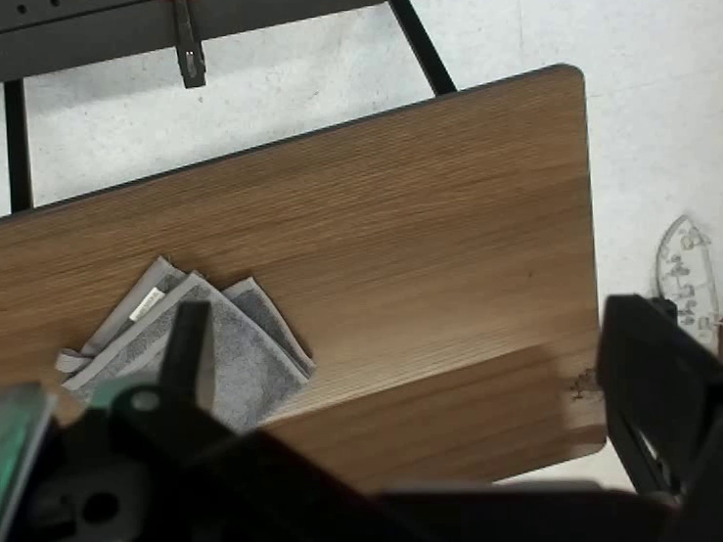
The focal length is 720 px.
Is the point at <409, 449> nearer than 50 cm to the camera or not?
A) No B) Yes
A) No
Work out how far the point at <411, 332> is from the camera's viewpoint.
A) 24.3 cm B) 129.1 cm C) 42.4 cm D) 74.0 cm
D) 74.0 cm
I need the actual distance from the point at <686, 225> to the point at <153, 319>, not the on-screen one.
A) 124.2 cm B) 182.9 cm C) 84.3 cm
A) 124.2 cm
